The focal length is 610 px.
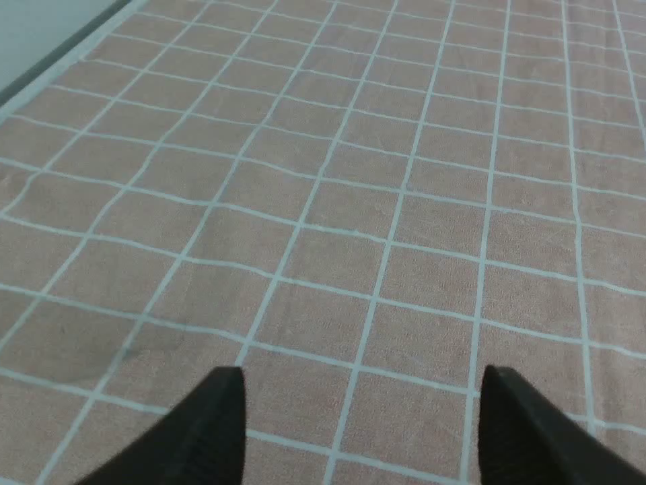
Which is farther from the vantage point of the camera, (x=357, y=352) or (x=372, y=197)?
(x=372, y=197)

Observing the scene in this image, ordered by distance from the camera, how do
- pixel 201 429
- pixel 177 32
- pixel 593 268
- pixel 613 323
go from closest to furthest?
1. pixel 201 429
2. pixel 613 323
3. pixel 593 268
4. pixel 177 32

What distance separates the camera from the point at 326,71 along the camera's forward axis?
41.2cm

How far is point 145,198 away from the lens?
0.308m

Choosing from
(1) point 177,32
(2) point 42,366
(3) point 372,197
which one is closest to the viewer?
(2) point 42,366

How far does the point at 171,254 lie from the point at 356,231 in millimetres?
89

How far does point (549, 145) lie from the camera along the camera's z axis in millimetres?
363

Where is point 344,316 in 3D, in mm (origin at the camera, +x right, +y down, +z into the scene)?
(9, 32, 260)

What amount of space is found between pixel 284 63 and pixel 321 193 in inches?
5.46

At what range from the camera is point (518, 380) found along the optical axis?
108 millimetres

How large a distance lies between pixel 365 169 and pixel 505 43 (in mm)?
200

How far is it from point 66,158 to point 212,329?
0.143 meters

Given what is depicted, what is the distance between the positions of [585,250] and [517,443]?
0.229 m

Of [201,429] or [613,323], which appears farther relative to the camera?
[613,323]

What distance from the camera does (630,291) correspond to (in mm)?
280

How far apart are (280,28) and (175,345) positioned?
29.0 centimetres

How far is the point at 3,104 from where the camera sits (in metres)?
0.370

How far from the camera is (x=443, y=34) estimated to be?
464 mm

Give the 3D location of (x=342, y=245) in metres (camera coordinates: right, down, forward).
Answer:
(0.009, 0.001, 0.292)

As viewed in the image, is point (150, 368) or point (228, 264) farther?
point (228, 264)

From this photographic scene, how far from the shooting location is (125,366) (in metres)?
0.236

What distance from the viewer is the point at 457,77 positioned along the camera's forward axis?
41.7 cm

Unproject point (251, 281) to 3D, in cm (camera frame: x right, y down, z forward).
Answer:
(-3.2, 1.8, 27.1)
